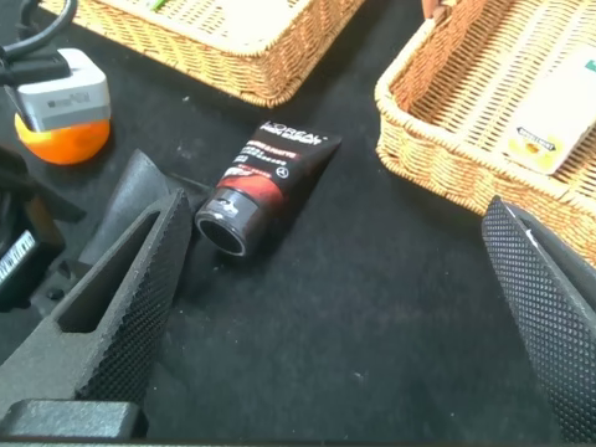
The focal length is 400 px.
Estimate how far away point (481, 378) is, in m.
0.252
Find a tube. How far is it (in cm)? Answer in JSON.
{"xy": [282, 157], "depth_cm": 31.4}
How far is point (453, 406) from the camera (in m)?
0.249
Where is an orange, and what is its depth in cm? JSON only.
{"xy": [65, 147], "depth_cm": 35.1}
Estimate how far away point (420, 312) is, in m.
0.274
